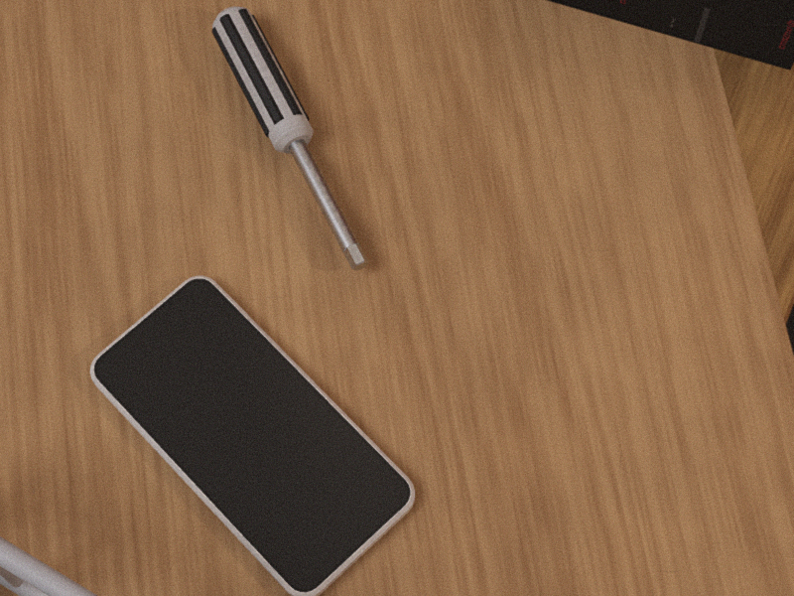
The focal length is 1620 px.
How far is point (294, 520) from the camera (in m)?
0.702
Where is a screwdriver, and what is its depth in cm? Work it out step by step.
Position in the image: (280, 113)
Edge pixels: (275, 148), (312, 128)
Size in the image = √((312 − 275)² + (148 − 128)²) = 42 px
True size ≈ 2.0 cm
Depth = focal length × true size ÷ size in the image = 1620 × 2.0 ÷ 42 = 77.1 cm
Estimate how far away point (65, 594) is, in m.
0.587
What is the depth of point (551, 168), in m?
0.774
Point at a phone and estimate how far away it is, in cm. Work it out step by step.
Position in the image: (253, 436)
Edge pixels: (143, 316), (364, 552)
Size in the image = √((364 − 143)² + (552 − 316)²) = 323 px
True size ≈ 14.9 cm
Depth = focal length × true size ÷ size in the image = 1620 × 14.9 ÷ 323 = 74.7 cm
